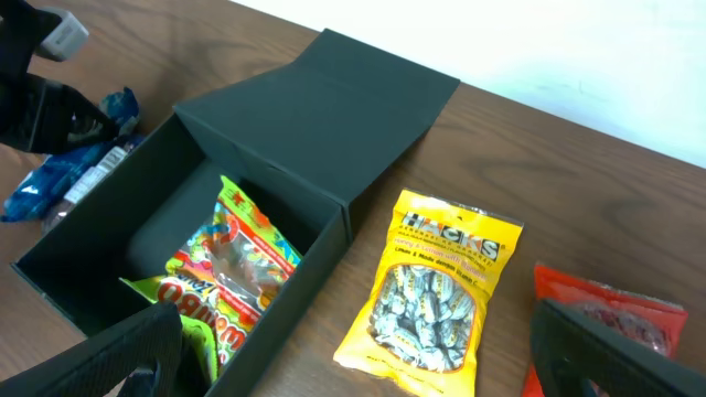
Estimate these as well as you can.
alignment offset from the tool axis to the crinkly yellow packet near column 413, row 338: 1.9 inches to the right and 5.8 inches down.
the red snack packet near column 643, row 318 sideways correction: 8.8 inches to the right.
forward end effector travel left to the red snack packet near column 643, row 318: 5.4 inches.
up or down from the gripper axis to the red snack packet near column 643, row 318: Down.
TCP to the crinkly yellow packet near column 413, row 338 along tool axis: 5.5 inches.
